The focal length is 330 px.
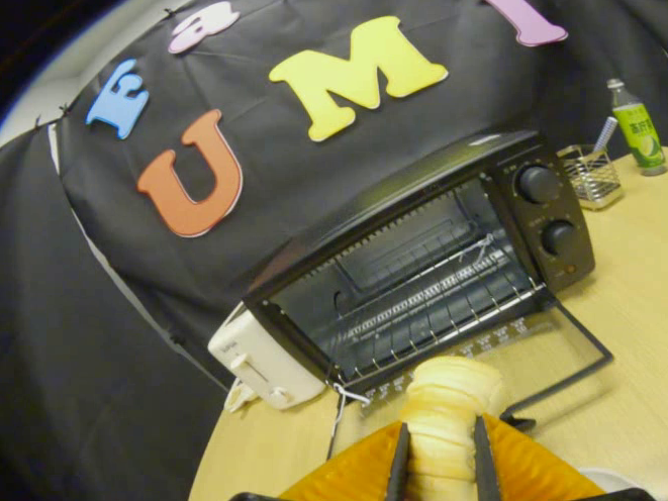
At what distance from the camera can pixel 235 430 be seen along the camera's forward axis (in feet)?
1.49

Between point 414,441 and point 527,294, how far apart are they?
0.23 m

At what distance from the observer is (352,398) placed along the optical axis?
0.34 meters

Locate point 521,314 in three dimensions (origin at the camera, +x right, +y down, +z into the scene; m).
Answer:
(0.186, 0.072, 0.280)

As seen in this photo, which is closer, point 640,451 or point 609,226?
point 640,451

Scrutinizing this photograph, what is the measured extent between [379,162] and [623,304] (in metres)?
0.57

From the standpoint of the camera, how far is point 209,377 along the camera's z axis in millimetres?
866

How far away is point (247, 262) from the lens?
777 mm

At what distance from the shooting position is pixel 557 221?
0.24 meters

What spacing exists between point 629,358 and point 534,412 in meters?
0.10

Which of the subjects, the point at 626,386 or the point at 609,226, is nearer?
the point at 626,386

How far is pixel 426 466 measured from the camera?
0.09 meters

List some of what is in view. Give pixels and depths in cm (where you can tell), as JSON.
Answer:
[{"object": "wire basket", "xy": [591, 177]}, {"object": "green-labelled bottle", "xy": [637, 131], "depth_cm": 31.6}, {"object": "wire rack", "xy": [424, 304]}, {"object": "black toaster oven", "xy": [424, 259]}, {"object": "white appliance", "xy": [262, 361], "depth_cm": 39.1}]

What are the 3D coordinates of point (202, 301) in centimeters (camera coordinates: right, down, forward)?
(-36.9, 13.8, 82.6)

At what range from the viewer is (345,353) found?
0.37m

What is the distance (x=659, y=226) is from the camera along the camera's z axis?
0.849 ft

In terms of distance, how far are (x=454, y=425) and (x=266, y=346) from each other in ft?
1.02

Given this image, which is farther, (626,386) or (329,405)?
(329,405)
